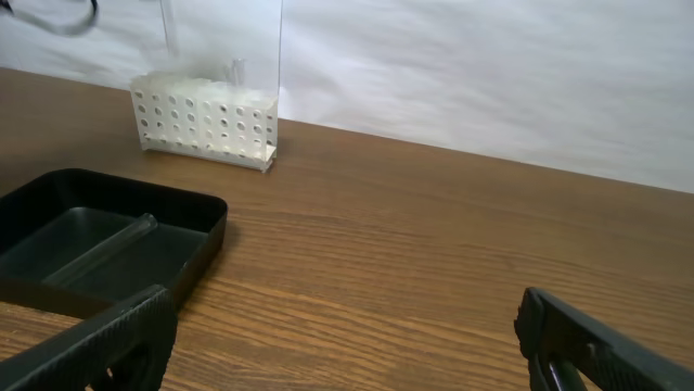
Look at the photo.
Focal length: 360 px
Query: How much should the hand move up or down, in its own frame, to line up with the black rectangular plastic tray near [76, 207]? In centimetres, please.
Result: 10.8 cm down.
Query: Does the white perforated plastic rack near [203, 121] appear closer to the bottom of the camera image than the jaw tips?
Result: No.
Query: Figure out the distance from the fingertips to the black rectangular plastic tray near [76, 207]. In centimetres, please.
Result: 38.8 cm.
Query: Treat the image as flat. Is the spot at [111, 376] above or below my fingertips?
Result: Below.
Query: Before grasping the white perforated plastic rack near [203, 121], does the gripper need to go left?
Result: Yes.
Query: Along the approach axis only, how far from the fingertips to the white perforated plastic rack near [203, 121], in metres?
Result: 0.382 m.
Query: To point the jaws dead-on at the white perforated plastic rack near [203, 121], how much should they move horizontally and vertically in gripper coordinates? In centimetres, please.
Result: 19.4 cm left / 5.7 cm down.
